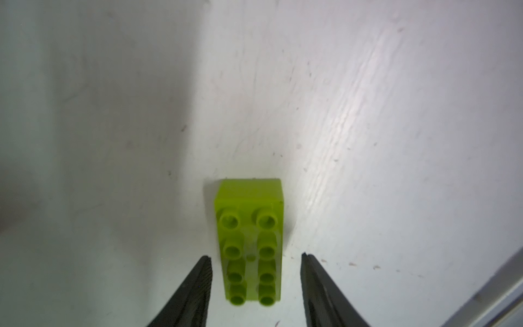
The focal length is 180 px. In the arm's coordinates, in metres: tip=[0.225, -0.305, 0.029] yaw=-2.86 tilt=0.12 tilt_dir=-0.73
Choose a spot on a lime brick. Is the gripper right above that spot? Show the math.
Lime brick: pixel (250, 243)
Where the gripper would land: (258, 264)
Error right in the image ≈ -0.004 m
Error up in the image ≈ 0.015 m
Image right, in the arm's axes = (cos(yaw), sin(yaw)) = (cos(-2.86), sin(-2.86)) = (-0.961, -0.278)
Image up, in the arm's axes = (-sin(yaw), cos(yaw)) = (0.278, -0.961)
Move = error right * image right + error up * image up = -0.004 * (-0.961, -0.278) + 0.015 * (0.278, -0.961) = (0.008, -0.013) m
New position = tip + move = (0.225, -0.305) + (0.008, -0.013) = (0.233, -0.318) m
Length of the move = sqrt(0.008^2 + (-0.013)^2) = 0.015 m
Lined up (within 0.02 m)? 0.015 < 0.02, so yes
